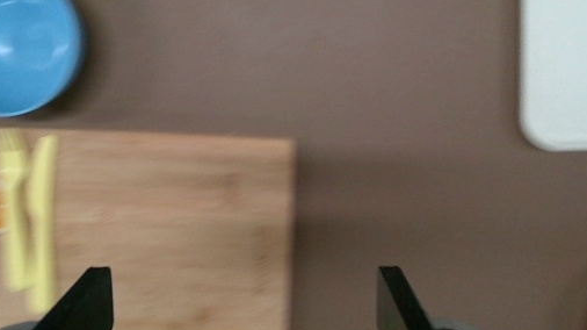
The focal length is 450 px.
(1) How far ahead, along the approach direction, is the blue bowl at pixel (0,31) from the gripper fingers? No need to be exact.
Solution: 0.27 metres
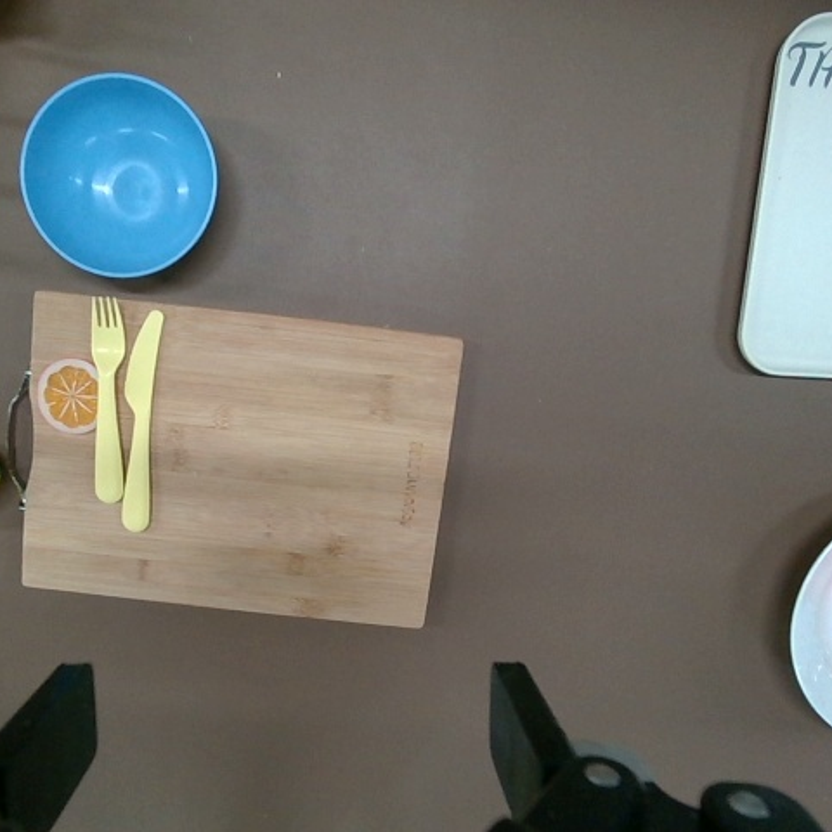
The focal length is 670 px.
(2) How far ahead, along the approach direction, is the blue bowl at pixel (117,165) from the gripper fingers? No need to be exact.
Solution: 0.35 metres
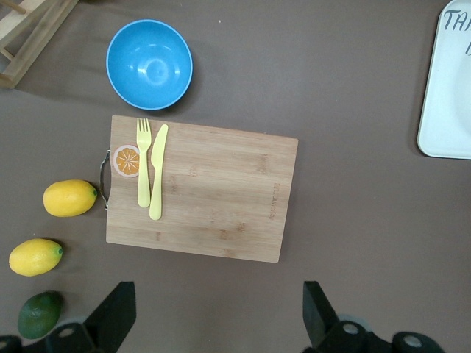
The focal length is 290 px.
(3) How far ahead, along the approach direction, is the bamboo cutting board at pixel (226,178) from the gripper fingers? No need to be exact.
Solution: 0.35 metres
